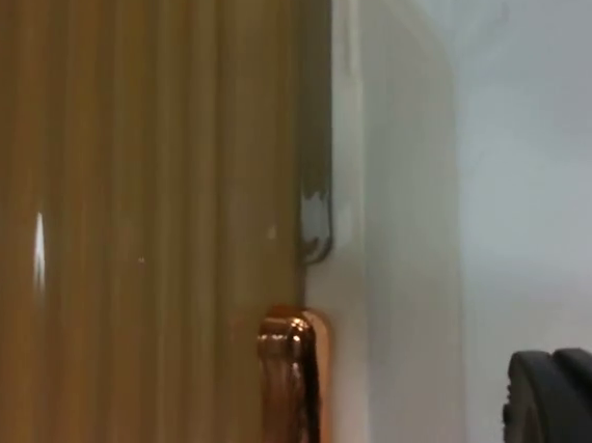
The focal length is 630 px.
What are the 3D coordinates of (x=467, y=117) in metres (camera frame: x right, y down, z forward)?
(0.068, -0.041, 0.254)

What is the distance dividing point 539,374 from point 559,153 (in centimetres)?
15.2

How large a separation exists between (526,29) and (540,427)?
0.188 metres

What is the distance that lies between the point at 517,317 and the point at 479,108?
0.271ft

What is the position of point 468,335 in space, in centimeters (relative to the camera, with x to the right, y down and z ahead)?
(6.9, 4.5, 25.3)

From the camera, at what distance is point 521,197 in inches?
9.53

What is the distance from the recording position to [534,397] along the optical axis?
0.101 meters

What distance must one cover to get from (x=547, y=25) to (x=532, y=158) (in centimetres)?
5.0

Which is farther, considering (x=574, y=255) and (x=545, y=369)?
(x=574, y=255)

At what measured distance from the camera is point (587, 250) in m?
0.229

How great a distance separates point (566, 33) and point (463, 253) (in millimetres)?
91

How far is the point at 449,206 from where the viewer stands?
25.6 centimetres

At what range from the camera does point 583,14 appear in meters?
0.235

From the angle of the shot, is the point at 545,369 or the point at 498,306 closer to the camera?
the point at 545,369

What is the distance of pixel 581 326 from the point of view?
0.762 feet

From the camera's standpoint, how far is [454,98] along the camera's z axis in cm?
25.8

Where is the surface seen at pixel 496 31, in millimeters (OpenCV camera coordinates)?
(79, -75, 251)

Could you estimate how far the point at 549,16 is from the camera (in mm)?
241

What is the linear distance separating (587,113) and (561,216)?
3.8 cm

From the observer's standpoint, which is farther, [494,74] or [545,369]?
[494,74]

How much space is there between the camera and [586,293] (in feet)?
0.761
